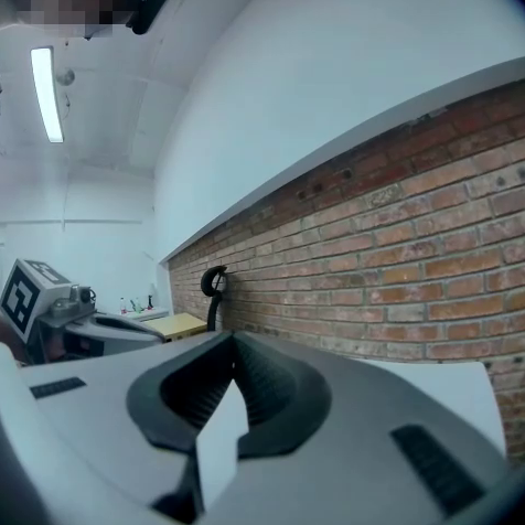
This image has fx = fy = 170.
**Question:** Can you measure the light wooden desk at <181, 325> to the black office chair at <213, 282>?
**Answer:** 57.3 cm.

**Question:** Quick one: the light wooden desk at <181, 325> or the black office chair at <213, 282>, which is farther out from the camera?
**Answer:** The light wooden desk.

